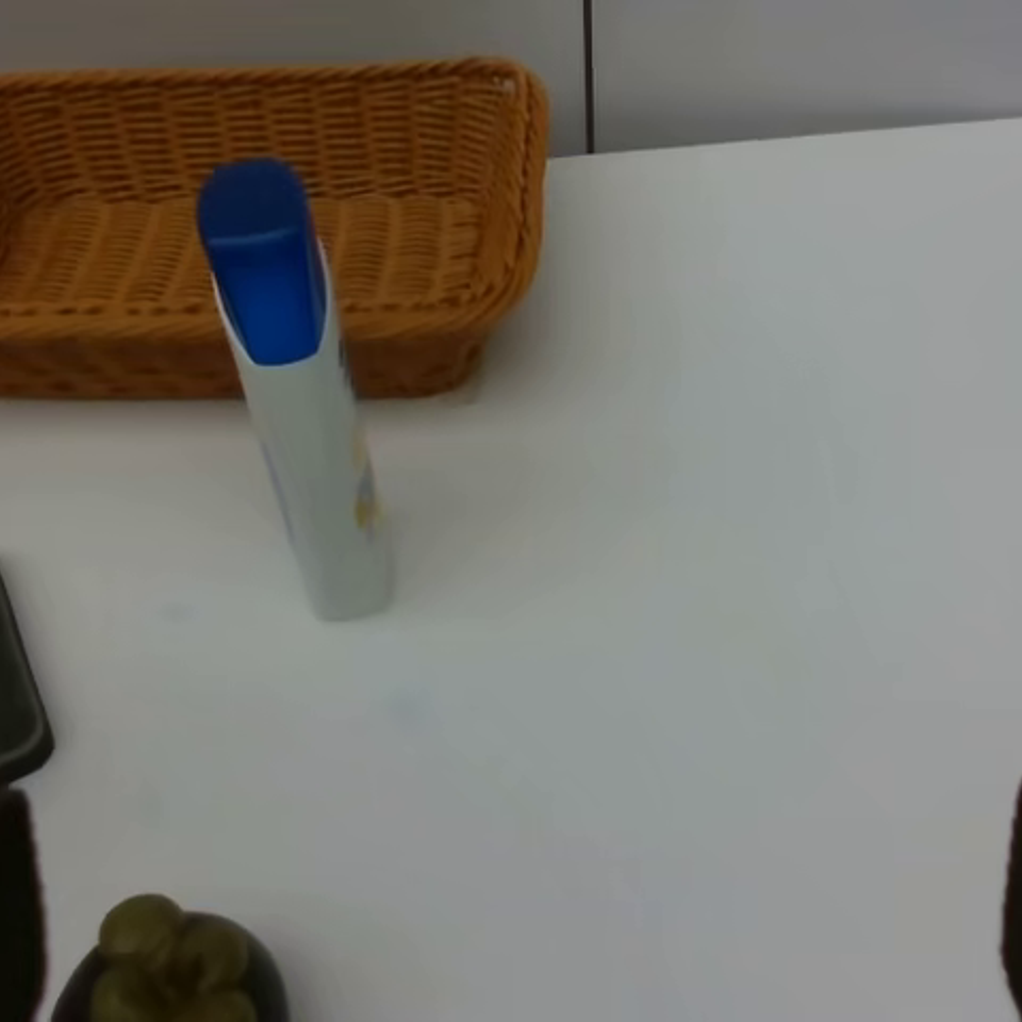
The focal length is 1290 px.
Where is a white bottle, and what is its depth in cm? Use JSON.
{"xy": [269, 271], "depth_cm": 35.7}
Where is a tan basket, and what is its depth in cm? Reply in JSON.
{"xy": [24, 254], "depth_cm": 63.3}
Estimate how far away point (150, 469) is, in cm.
52.7
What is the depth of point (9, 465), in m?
0.534
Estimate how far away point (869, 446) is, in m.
0.510
